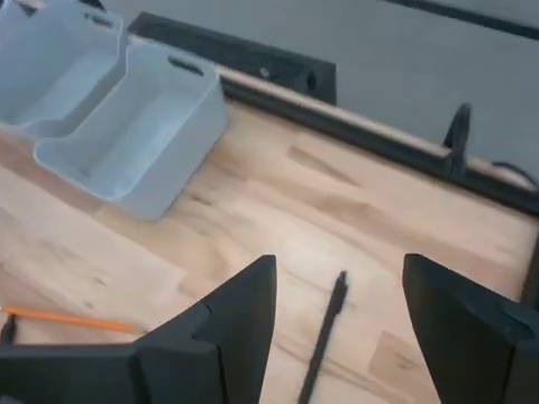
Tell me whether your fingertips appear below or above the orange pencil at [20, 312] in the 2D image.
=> above
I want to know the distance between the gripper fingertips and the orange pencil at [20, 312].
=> 445 millimetres
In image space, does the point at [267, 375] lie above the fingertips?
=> no
